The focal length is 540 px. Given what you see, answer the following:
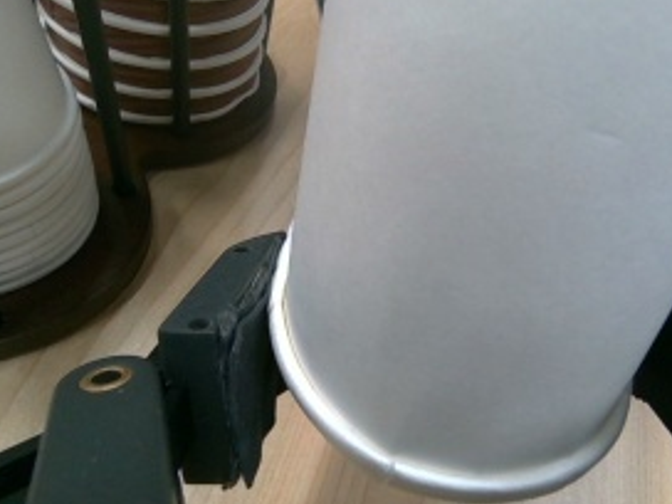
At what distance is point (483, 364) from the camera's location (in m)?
0.065

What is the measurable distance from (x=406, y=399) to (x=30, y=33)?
0.453ft

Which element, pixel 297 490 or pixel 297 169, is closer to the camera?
pixel 297 490

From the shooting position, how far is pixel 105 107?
0.180m

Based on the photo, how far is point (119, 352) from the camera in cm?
18.7

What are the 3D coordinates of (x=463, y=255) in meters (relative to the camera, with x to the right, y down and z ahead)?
(0.014, 0.000, 0.059)

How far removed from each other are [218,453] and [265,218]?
0.162 m

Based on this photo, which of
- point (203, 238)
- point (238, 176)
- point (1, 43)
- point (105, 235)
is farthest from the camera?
point (238, 176)

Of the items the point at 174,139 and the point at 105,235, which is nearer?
the point at 105,235

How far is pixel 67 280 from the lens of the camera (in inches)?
7.34

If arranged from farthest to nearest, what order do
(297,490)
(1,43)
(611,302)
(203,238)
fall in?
1. (203,238)
2. (297,490)
3. (1,43)
4. (611,302)

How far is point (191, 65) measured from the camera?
21.2cm

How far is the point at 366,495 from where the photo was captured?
17.1cm

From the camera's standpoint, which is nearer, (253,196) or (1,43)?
(1,43)

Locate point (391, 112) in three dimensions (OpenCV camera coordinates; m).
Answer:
(0.006, -0.015, 0.057)

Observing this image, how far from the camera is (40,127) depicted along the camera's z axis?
0.156m

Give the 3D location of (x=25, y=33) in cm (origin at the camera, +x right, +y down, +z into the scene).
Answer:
(-7.7, -5.5, 14.4)

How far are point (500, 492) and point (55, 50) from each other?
225 millimetres

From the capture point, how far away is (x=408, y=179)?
5.9 cm

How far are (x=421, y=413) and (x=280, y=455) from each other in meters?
0.117

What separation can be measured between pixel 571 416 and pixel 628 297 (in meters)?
0.020

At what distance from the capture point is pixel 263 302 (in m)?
0.086

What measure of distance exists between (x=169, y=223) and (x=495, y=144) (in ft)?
0.614
